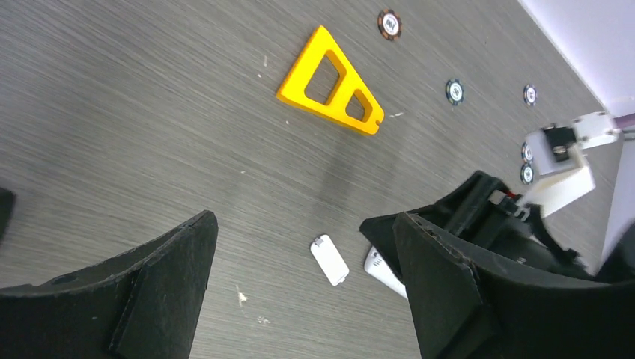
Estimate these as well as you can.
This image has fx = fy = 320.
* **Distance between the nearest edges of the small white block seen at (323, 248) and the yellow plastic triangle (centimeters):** 12.5 cm
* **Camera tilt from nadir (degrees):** 29 deg
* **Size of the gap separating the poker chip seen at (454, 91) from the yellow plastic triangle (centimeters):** 14.6 cm
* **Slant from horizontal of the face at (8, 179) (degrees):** 0 deg
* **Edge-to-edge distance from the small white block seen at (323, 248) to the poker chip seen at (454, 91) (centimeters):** 28.0 cm
